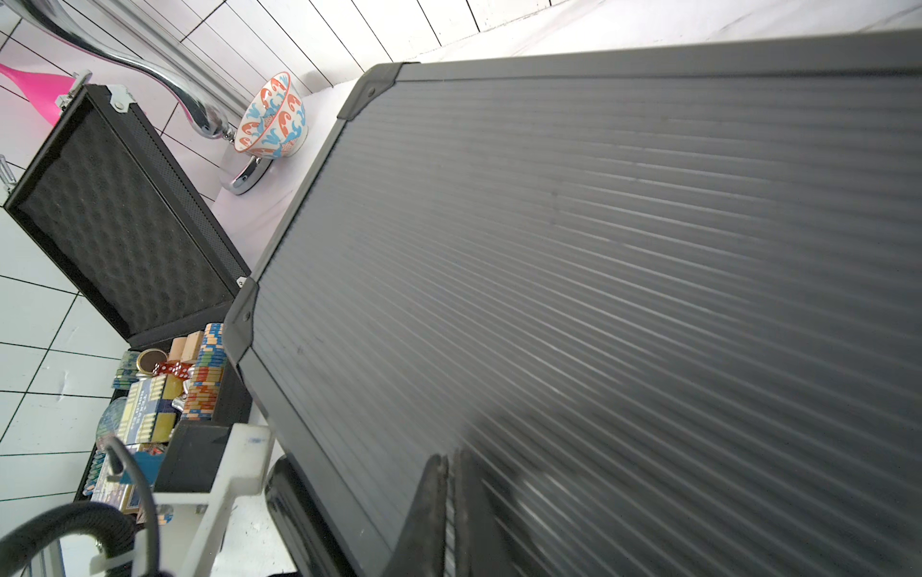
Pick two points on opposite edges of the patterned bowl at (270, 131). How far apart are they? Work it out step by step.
True span: about 10.4 cm
Edge pixels: (258, 156), (295, 88)
Span in pixels = sqrt((295 - 258)^2 + (156 - 88)^2) = 77 px
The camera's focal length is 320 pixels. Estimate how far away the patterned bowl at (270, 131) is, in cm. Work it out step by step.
Depth = focal length * true span / span in pixels = 320 * 10.4 / 77 = 43.2 cm
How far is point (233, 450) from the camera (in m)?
0.165
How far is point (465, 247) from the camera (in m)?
0.131
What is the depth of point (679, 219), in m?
0.096
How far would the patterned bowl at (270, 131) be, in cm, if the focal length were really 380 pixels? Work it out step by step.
Depth = focal length * true span / span in pixels = 380 * 10.4 / 77 = 51.3 cm
